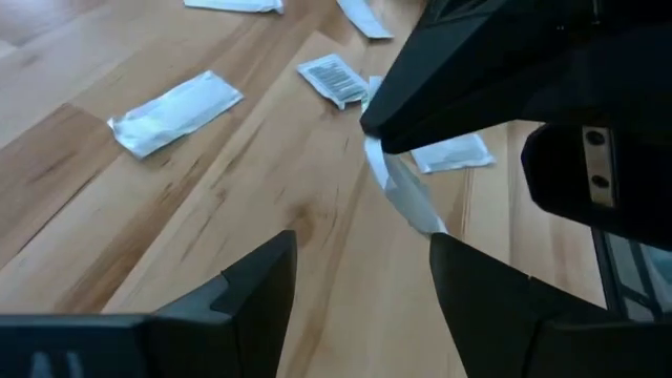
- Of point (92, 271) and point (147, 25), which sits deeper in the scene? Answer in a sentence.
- Point (147, 25), it's more distant.
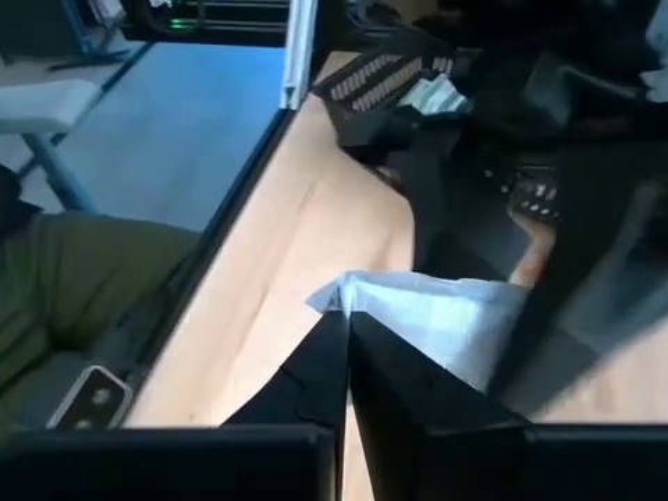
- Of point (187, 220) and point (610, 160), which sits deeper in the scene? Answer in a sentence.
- Point (187, 220), it's more distant.
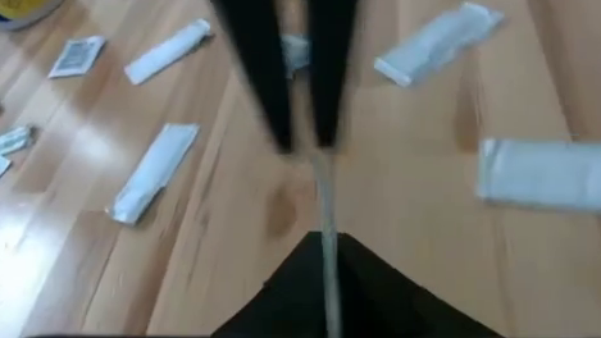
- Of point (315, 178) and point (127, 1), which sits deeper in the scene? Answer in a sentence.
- Point (127, 1), it's more distant.
